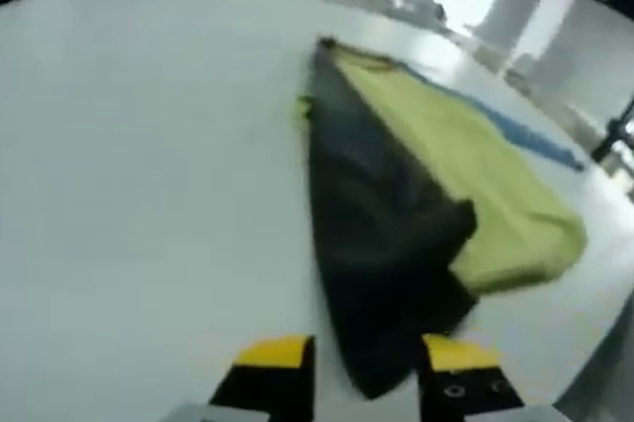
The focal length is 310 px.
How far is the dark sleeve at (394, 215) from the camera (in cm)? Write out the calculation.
Actual size: about 9.4 cm
Opposite edges: (313, 223), (473, 208)
Apparent size = sqrt((473 - 313)^2 + (223 - 208)^2) = 161 px
Distance = focal length * actual size / apparent size = 310 * 9.4 / 161 = 18.1 cm
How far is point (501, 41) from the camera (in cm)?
378.7
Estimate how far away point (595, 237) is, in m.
0.337
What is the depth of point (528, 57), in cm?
334.5
